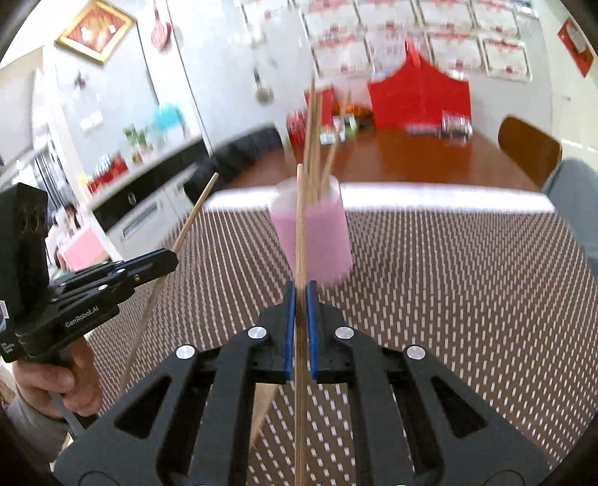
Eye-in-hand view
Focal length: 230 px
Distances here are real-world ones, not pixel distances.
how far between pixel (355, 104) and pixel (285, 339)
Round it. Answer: Somewhere around 103 cm.
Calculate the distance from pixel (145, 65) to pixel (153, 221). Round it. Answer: Just about 123 cm.
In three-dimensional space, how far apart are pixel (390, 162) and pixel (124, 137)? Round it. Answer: They're about 144 cm apart.
